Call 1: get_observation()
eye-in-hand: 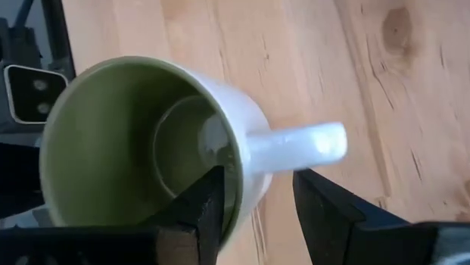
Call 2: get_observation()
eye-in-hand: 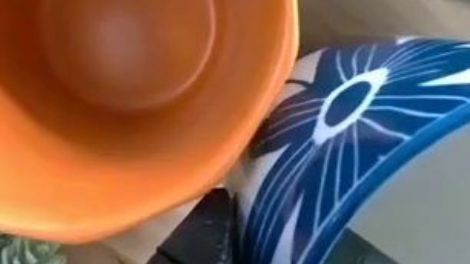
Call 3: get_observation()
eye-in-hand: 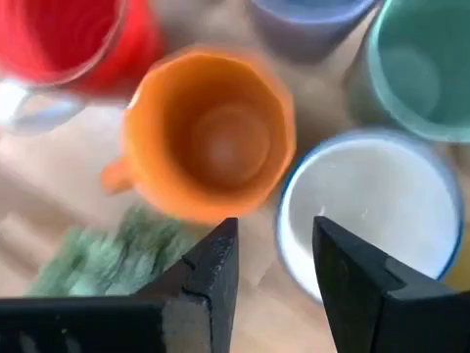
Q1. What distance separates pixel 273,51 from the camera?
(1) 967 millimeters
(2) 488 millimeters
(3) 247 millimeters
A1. 3

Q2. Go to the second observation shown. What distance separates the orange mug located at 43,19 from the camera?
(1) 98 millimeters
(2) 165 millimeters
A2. 2

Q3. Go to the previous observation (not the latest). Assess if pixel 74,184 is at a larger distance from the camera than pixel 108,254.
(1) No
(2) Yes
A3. 1

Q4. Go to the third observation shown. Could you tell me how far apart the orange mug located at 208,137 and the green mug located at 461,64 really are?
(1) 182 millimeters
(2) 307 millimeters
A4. 1

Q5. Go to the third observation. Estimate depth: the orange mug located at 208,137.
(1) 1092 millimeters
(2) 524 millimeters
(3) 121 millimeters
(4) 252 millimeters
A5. 4

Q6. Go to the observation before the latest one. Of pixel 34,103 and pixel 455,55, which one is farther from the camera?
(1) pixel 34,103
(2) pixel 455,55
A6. 1

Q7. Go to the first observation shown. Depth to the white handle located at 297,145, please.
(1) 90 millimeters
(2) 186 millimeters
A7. 1

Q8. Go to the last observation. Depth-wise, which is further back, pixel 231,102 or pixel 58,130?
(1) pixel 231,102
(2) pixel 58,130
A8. 2

